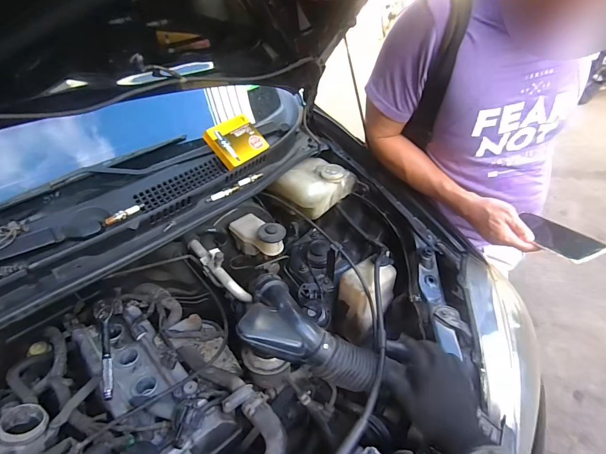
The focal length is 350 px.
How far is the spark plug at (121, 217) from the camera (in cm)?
60.5
